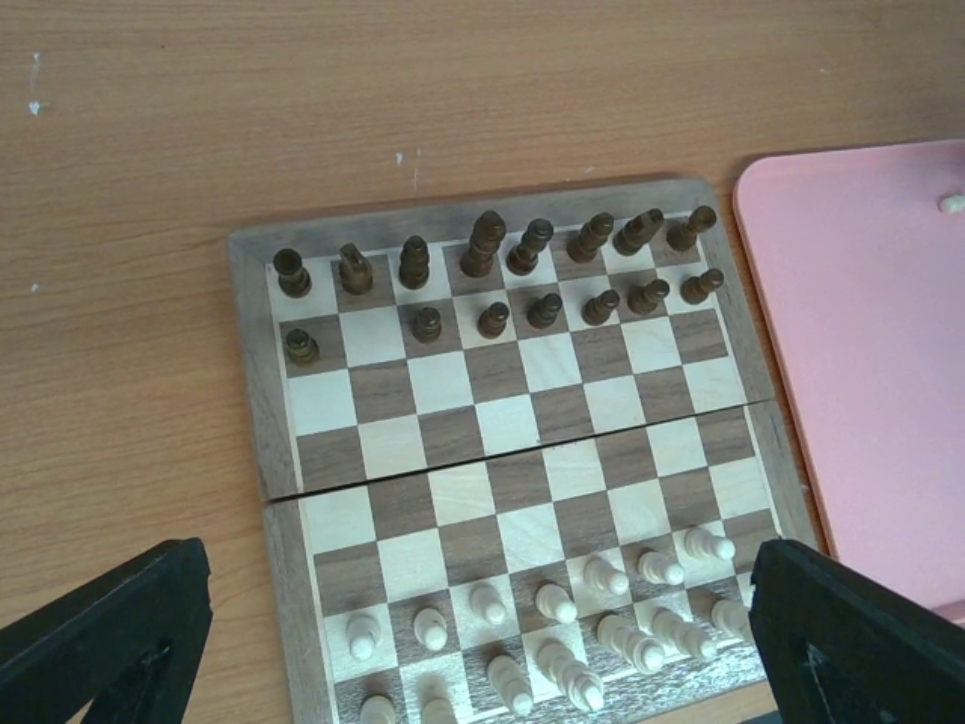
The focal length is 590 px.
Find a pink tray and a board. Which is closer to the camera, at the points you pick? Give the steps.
Pink tray: pixel (855, 252), depth: about 39.9 cm
Board: pixel (514, 456), depth: about 30.9 cm
Compare the depths: 30.9 < 39.9
Answer: board
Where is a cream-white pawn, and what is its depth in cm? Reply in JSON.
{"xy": [621, 637], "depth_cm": 27.9}
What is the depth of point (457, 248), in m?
0.329
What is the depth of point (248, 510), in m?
0.306
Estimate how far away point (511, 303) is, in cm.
32.8
